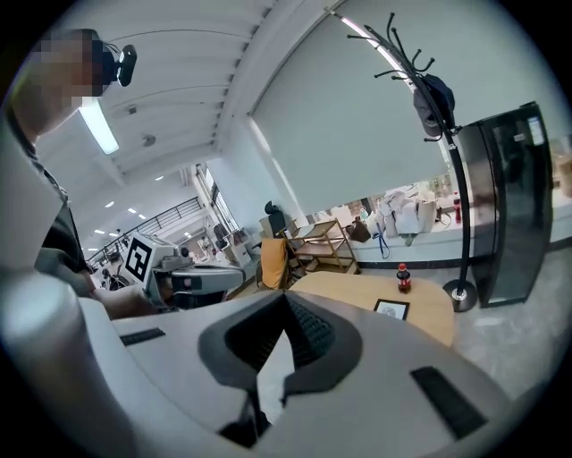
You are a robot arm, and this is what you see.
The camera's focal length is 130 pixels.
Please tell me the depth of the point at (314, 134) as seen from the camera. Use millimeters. Roughly 1284 millimeters from the viewpoint.
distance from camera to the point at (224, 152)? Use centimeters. Roughly 235.9 centimeters.
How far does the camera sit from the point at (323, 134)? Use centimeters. It's roughly 121.4 centimeters from the lens.
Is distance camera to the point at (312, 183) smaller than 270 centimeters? yes
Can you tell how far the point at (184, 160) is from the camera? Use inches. It's about 79.1 inches away.
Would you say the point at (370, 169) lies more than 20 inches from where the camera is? yes
